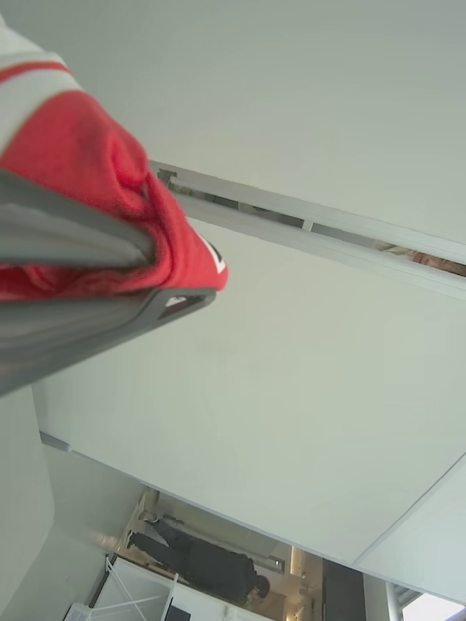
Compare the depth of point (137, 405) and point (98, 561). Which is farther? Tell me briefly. The more distant is point (98, 561).
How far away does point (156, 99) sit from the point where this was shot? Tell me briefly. That's 456 mm.
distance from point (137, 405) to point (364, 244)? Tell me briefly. Just about 701 mm.
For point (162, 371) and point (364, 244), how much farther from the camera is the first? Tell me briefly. Point (162, 371) is farther by 276 mm.
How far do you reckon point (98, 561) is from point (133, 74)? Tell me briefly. ~2914 mm
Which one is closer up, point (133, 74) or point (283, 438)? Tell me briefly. That would be point (133, 74).
